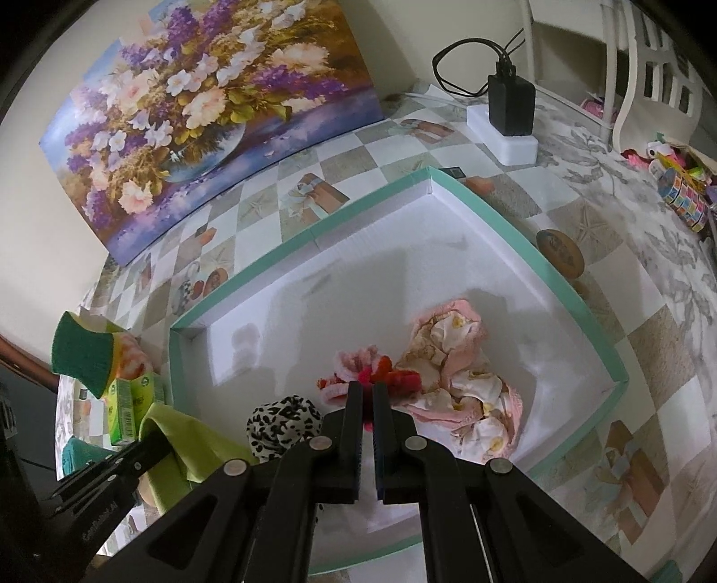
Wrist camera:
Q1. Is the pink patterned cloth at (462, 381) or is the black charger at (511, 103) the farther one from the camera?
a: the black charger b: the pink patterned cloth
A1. a

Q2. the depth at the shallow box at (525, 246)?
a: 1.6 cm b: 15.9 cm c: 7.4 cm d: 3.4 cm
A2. b

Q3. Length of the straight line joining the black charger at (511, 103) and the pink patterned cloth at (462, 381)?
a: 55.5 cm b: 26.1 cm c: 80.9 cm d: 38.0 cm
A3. b

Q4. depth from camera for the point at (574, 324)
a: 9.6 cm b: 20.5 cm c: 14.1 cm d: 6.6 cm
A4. c

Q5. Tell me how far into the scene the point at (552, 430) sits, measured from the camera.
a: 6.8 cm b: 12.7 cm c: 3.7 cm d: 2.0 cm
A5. b

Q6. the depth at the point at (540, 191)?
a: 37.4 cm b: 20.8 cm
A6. b

